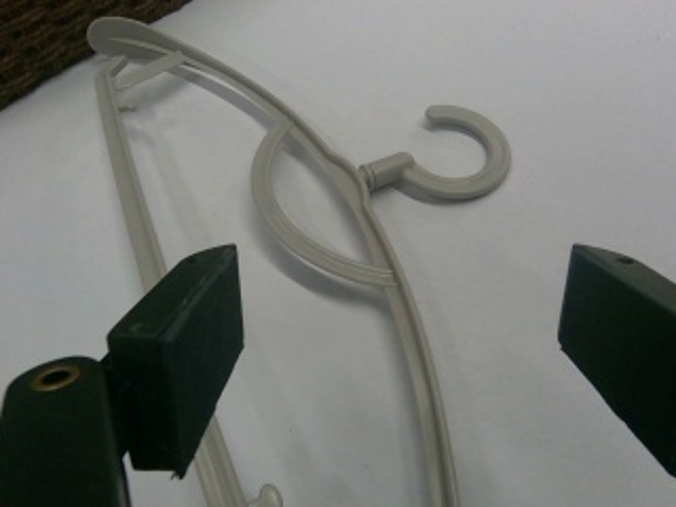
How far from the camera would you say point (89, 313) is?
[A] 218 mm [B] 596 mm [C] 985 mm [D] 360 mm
A

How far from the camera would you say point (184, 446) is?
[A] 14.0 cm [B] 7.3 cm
B

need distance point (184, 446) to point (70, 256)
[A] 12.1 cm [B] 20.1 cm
B

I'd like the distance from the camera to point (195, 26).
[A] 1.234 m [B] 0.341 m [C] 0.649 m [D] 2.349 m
B

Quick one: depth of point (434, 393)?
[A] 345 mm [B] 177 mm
B

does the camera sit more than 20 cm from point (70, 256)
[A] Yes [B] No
A

